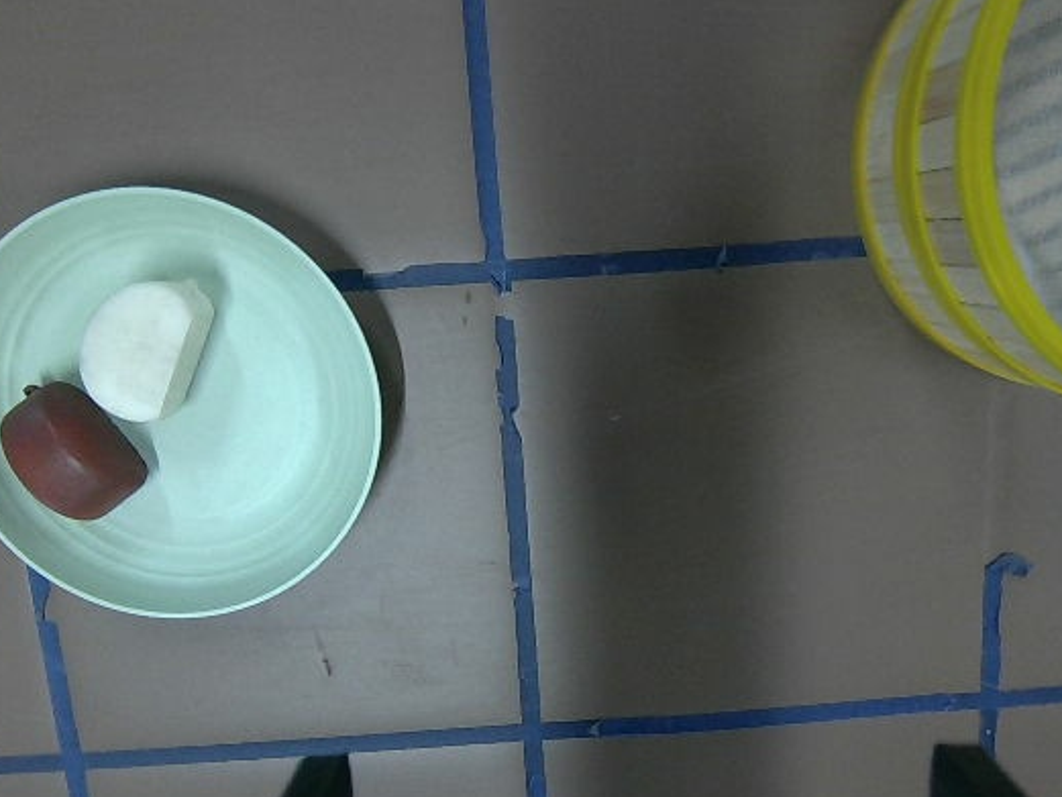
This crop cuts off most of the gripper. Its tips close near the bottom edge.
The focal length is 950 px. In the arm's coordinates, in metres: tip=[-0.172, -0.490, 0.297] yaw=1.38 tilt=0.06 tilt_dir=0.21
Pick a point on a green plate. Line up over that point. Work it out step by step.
Green plate: at (255, 490)
Where the gripper would land: (575, 447)
Gap right in the image ≈ -0.158 m
Gap up in the image ≈ -0.016 m
Image right, in the arm's axes = (cos(yaw), sin(yaw)) = (cos(1.38), sin(1.38)) = (0.190, 0.982)
Image up, in the arm's axes = (-sin(yaw), cos(yaw)) = (-0.982, 0.190)
Move = gap right × image right + gap up × image up = -0.158 × (0.190, 0.982) + (-0.016) × (-0.982, 0.190) = (-0.014, -0.158) m
New position = tip + move = (-0.172, -0.490) + (-0.014, -0.158) = (-0.186, -0.648) m
Length of the move = √((-0.014)² + (-0.158)²) = 0.159 m
Lined up to begin with (within 0.02 m)? 0.159 ≥ 0.02, so no
